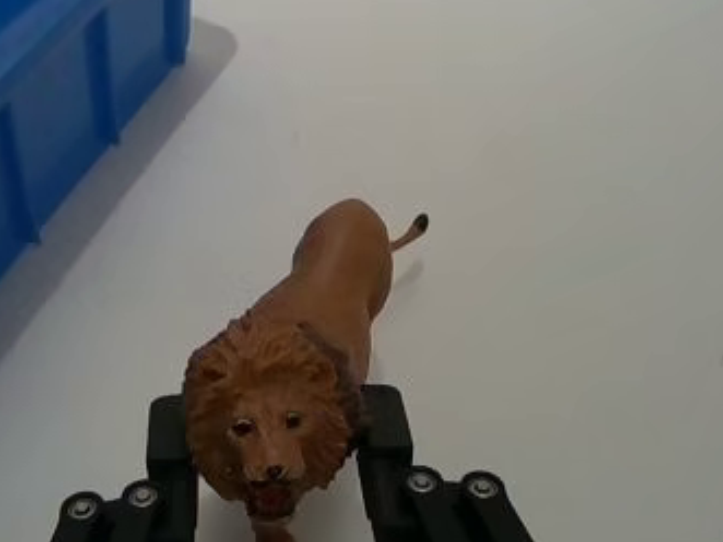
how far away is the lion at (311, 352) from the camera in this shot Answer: around 15.7 cm
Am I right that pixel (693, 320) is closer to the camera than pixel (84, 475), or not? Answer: no
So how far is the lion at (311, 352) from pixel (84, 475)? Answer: around 8.0 cm
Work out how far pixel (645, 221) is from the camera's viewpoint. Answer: around 28.9 cm
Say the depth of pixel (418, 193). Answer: around 28.0 cm
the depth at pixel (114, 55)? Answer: around 24.6 cm
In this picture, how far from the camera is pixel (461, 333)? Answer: around 24.8 cm
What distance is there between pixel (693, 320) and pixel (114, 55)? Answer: around 18.7 cm
